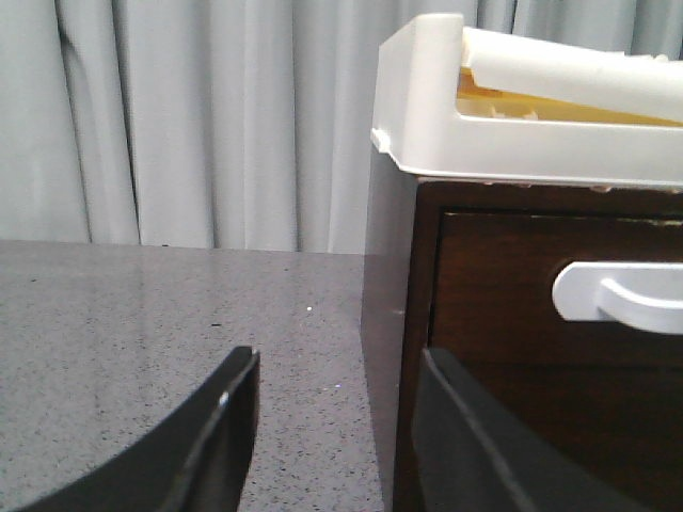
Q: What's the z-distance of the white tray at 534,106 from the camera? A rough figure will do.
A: 10 inches.
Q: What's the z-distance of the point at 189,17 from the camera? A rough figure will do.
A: 29 inches.
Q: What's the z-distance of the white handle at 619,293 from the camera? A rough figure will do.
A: 10 inches.
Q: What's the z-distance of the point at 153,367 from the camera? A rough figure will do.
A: 19 inches.
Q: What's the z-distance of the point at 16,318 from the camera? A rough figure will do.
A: 23 inches.
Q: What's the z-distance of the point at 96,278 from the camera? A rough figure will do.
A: 27 inches.
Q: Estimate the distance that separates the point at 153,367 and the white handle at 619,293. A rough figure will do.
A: 16 inches.
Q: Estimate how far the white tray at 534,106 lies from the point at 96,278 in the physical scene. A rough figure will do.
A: 24 inches.
